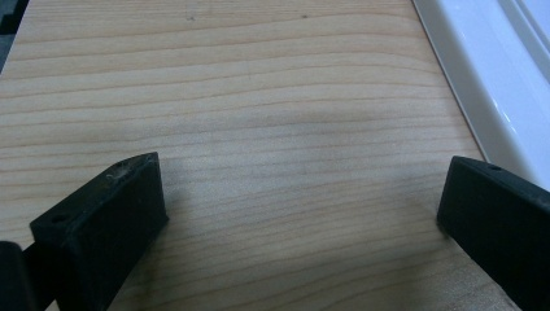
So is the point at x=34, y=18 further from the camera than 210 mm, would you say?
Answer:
No
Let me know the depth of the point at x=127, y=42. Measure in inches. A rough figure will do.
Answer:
The point at x=127, y=42 sits 5 in from the camera.
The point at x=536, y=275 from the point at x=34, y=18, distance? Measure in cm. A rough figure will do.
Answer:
The Euclidean distance from the point at x=536, y=275 to the point at x=34, y=18 measures 21 cm.
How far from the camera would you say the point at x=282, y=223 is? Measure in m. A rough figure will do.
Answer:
Relative to the camera, the point at x=282, y=223 sits at a depth of 0.10 m.
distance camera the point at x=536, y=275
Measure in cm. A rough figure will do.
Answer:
The camera is separated from the point at x=536, y=275 by 6 cm.
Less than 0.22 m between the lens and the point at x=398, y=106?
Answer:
Yes
